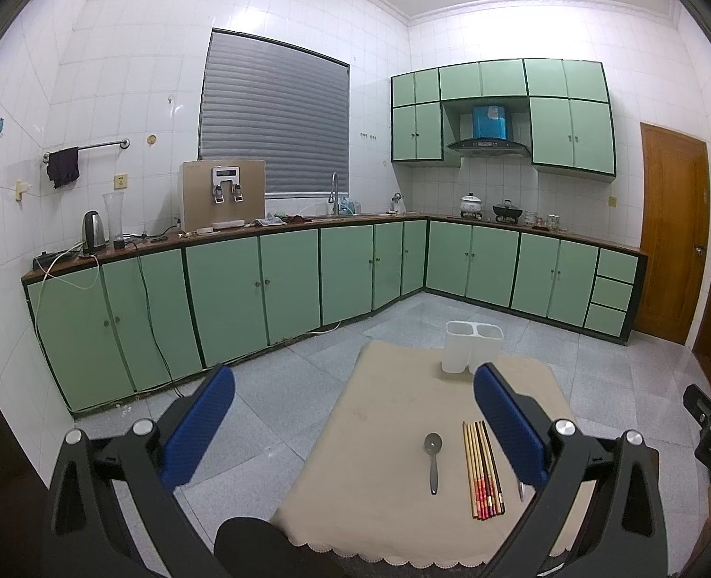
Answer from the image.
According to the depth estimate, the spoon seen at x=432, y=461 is 17.5 inches from the camera.
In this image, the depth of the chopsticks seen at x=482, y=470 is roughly 15.9 inches.
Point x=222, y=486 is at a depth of 31.3 inches.
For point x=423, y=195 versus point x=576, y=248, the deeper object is point x=423, y=195.
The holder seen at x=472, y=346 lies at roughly 26.5 inches from the camera.
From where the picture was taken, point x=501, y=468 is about 15.9 inches away.
